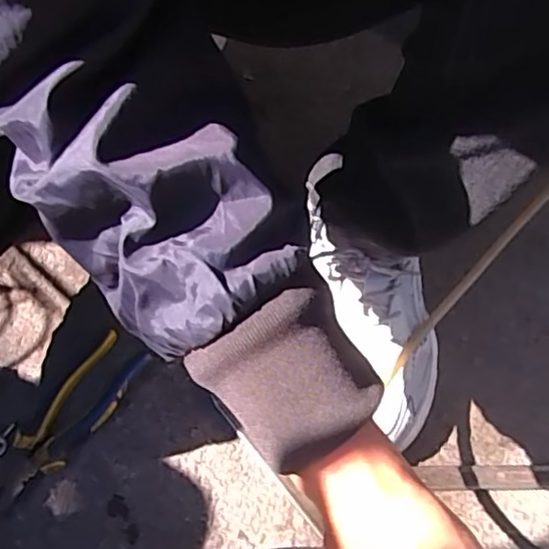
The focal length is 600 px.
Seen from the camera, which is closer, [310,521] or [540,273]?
[310,521]

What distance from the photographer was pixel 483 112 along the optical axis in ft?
1.006

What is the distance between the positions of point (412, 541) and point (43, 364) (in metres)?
0.403

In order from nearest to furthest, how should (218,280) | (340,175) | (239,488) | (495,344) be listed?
1. (218,280)
2. (340,175)
3. (239,488)
4. (495,344)

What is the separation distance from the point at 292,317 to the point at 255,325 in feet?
0.055

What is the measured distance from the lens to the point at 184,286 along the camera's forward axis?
0.257m

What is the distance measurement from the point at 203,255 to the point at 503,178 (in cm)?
18.2

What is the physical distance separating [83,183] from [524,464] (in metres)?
0.444

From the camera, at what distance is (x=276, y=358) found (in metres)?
0.267

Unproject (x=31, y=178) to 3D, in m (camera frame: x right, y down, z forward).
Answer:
(-0.109, -0.043, 0.258)

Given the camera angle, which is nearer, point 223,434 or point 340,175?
point 340,175

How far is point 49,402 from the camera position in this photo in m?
0.521

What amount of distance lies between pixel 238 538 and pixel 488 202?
1.050 ft

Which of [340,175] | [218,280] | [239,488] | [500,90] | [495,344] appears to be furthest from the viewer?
[495,344]

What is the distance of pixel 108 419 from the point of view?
0.522 meters

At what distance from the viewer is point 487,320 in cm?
59.7

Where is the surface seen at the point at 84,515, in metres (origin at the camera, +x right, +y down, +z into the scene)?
(-0.155, 0.196, 0.492)

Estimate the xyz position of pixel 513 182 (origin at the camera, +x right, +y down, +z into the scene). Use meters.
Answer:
(0.130, -0.051, 0.343)

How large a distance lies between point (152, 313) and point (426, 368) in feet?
1.047

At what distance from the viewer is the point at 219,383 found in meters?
0.276

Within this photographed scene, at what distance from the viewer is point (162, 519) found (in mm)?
494

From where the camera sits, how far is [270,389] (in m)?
0.265
